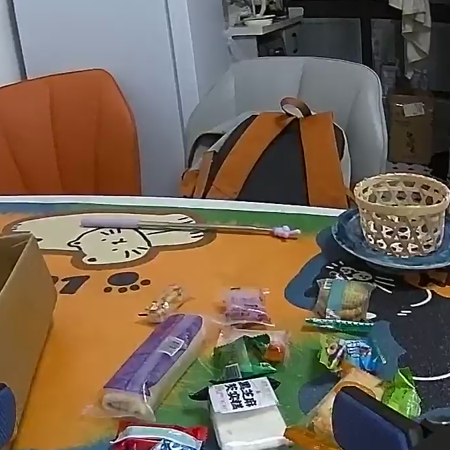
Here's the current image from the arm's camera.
[request] If the arm reached for the image centre instead of the blue plate at (347, 230), which way would it be off from the blue plate at (347, 230), left or right? Answer in JSON.
[reply] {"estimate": "left"}
[request] Would the cardboard box at (410, 110) sit on the right once the photo is rotated through 180 degrees? Answer in JSON.
[reply] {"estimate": "no"}
